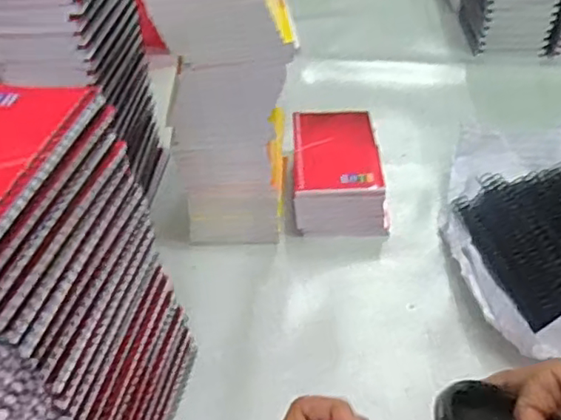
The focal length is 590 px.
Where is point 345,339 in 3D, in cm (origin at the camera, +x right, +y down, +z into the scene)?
(5.1, 10.2, 46.8)

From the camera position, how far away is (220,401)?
16.82 inches

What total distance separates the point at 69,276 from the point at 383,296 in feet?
0.920

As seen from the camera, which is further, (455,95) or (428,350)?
(455,95)

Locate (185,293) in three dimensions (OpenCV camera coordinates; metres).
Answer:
(-0.080, 0.070, 0.498)

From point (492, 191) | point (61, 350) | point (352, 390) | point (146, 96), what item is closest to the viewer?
point (61, 350)

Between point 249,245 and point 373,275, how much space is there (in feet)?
0.380

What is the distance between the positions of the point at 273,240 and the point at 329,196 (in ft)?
0.220

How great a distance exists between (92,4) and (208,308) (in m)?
0.253

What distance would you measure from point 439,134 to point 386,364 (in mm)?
302

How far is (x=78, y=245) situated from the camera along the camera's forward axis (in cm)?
30.3

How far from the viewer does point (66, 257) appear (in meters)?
0.293

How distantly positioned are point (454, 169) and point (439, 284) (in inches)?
5.43

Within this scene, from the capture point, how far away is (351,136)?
0.588 meters

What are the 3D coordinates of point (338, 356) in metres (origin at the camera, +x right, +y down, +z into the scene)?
(0.045, 0.113, 0.457)

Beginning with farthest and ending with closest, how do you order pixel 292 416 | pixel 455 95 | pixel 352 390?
pixel 455 95, pixel 352 390, pixel 292 416

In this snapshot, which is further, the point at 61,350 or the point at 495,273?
the point at 495,273

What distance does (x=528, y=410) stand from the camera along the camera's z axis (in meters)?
0.284

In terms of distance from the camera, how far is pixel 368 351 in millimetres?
458

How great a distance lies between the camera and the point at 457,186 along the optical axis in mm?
562

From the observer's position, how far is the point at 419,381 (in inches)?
17.14

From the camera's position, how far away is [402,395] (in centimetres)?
42.7

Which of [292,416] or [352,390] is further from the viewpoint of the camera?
[352,390]
